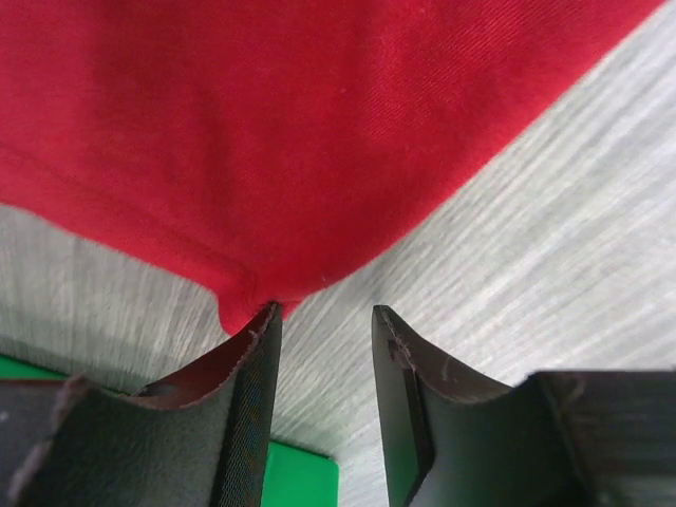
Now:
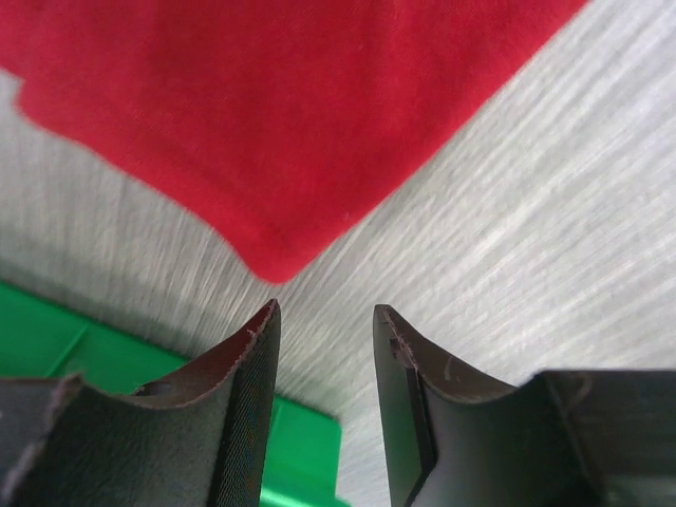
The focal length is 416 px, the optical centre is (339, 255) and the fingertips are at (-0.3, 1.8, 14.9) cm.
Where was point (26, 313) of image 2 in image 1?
out of view
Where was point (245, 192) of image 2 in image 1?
[218, 247]
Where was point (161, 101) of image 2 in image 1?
[110, 160]
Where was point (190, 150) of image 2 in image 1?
[152, 210]
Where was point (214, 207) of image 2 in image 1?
[182, 264]
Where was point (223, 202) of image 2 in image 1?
[191, 258]
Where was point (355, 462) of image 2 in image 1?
[354, 494]
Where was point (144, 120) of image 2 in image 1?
[90, 181]
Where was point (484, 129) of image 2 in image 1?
[487, 175]
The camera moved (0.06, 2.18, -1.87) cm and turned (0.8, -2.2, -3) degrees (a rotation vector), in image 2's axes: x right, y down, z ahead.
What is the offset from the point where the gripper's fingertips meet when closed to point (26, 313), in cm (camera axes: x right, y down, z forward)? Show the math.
In image 1: out of view, so can't triangulate
Depth ≈ 23.2 cm
Right of the camera ≈ -17.7 cm
Down from the camera ≈ 3.2 cm
From the fingertips = (right, down, depth) − fingertips = (-17.7, 3.2, 23.2) − (-0.3, 1.8, 14.9) = (-17.4, 1.4, 8.3) cm
Between the fingers? no
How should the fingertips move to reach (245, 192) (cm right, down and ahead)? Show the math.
In image 1: (218, 247)
Lens distortion: small
With the camera's turn undone = (218, 247) rotated by (-0.8, 2.2, 3) degrees = (236, 247)
Shift in y = 247 − 192 = 55 px
Pixels from centre = 247 − 255 = -8 px
Depth = (focal length × move down − pixels from centre × move ahead) / shift = (416 × 2.18 − (-8) × (-1.87)) / 55 = (906.88 − 14.96) / 55 = 891.92 / 55 = 16.2 cm
Right of the camera = (x − centre x) × depth / focal length = (245 − 339) × 16.2 / 416 = -3.7 cm
Down from the camera = (y − centre y) × depth / focal length = (192 − 255) × 16.2 / 416 = -2.5 cm
From the fingertips = (right, down, depth) − fingertips = (-3.7, -2.5, 16.2) − (-0.3, 1.8, 14.9) = (-3.4, -4.3, 1.3) cm
Between the fingers? no
